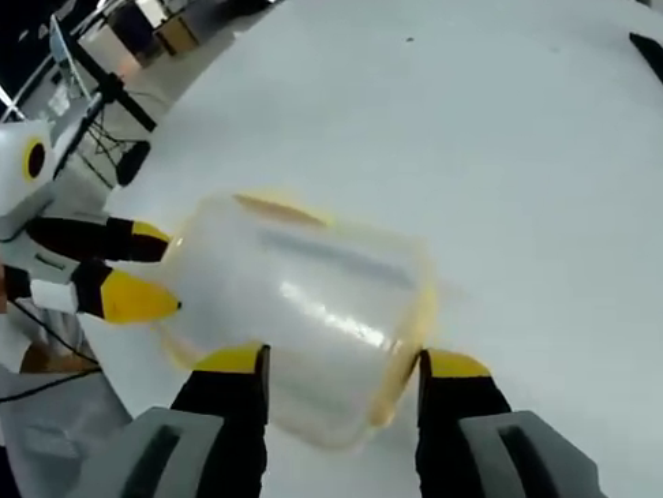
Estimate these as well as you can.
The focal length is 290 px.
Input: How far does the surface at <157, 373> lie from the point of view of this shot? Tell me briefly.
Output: In this image, the depth of the surface at <157, 373> is roughly 240 millimetres.
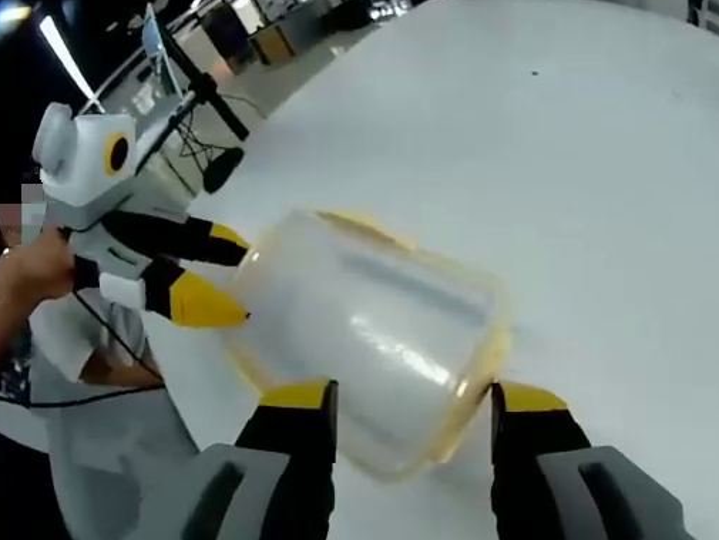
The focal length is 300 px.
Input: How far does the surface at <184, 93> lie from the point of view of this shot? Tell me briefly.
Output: In this image, the depth of the surface at <184, 93> is roughly 474 millimetres.
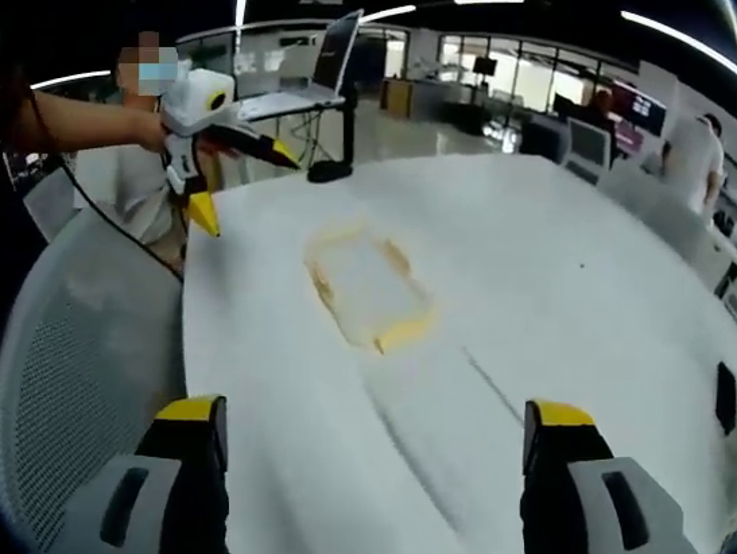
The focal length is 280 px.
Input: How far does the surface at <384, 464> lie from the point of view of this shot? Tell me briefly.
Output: In this image, the depth of the surface at <384, 464> is roughly 193 millimetres.
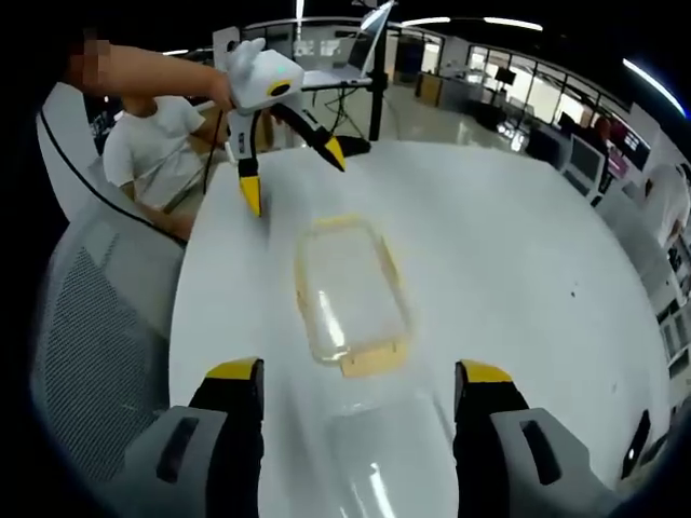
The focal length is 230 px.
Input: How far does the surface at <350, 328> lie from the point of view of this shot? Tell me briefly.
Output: In this image, the depth of the surface at <350, 328> is roughly 224 millimetres.
